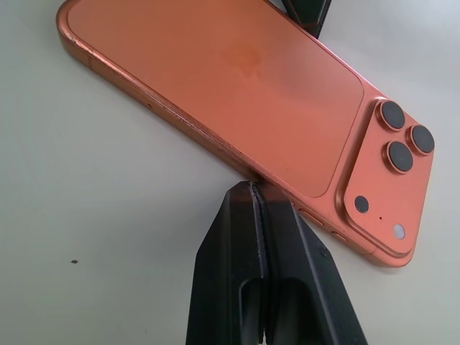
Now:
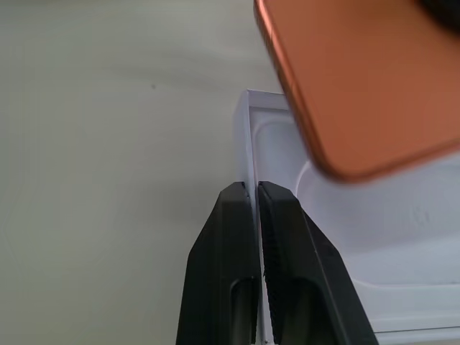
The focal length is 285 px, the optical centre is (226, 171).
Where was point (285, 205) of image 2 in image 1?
on the gripper
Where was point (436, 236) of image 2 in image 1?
out of view
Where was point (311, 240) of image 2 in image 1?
on the gripper
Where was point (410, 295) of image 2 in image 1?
out of view
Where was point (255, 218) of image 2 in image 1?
on the gripper
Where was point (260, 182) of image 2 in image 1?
on the gripper
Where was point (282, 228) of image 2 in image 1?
on the gripper
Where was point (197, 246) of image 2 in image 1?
on the gripper
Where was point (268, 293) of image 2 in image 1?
on the gripper
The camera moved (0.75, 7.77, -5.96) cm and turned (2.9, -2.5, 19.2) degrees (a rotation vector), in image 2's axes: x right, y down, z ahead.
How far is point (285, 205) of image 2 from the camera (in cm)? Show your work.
Same point in image 1: it moves with the camera, so can't triangulate
Depth ≈ 7.5 cm
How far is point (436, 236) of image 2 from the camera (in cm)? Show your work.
Same point in image 1: out of view, so can't triangulate
Depth ≈ 12.1 cm
